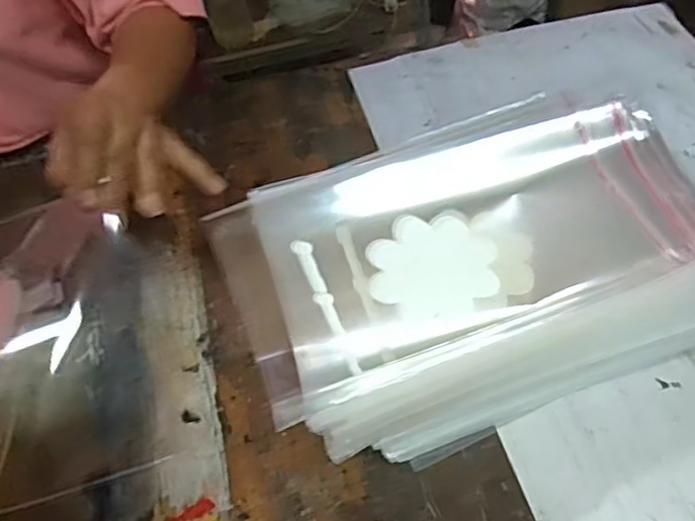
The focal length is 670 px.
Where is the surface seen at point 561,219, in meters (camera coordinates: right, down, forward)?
(0.205, -0.040, 0.612)

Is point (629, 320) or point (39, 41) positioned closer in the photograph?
point (629, 320)

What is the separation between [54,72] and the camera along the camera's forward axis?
0.841 metres

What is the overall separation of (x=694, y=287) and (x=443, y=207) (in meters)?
0.242

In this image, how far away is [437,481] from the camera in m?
0.550

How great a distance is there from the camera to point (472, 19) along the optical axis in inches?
79.81

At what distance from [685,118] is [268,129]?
0.523m

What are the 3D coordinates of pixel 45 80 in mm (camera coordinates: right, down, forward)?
(-329, -202, 841)

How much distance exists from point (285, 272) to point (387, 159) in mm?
152

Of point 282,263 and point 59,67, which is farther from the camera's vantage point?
point 59,67

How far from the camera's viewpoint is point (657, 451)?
1.728 feet

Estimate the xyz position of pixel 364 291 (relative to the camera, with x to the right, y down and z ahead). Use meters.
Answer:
(0.018, 0.028, 0.606)

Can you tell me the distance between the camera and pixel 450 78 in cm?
85.1

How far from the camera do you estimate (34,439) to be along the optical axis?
628 millimetres

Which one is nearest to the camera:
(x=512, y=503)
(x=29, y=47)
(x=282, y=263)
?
(x=512, y=503)

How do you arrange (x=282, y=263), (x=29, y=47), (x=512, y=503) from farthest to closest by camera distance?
(x=29, y=47), (x=282, y=263), (x=512, y=503)

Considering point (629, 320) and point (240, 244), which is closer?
point (629, 320)

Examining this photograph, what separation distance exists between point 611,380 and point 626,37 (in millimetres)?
523

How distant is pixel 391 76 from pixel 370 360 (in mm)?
460

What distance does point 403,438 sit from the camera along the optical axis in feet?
1.786

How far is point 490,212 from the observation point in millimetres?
628

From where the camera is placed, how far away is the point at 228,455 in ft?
1.970

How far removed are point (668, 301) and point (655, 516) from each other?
7.09 inches
